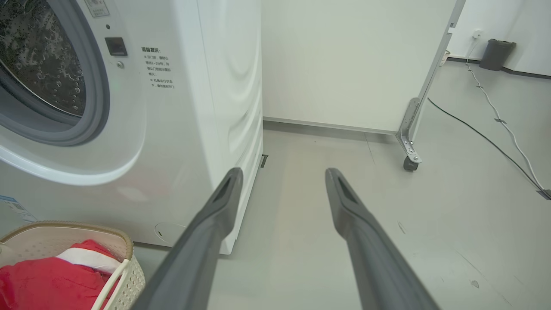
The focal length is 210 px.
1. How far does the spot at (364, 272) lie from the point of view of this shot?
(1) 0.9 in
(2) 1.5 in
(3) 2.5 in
3
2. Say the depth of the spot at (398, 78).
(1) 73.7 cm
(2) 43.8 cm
1
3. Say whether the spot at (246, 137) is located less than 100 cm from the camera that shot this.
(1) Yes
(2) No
1
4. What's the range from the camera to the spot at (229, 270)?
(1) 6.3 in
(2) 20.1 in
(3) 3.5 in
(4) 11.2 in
2
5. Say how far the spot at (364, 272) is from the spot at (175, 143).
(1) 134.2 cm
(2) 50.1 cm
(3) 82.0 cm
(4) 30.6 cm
4
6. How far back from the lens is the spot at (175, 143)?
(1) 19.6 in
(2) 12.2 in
2
